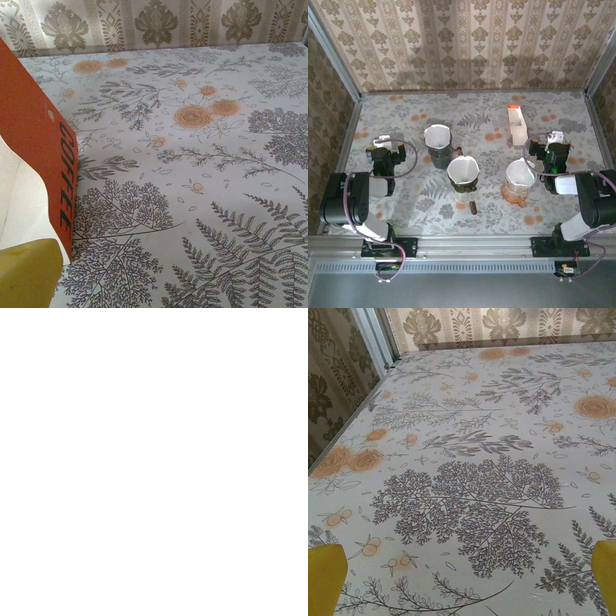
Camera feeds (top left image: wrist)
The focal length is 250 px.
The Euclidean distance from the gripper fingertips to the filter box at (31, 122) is 5 inches.
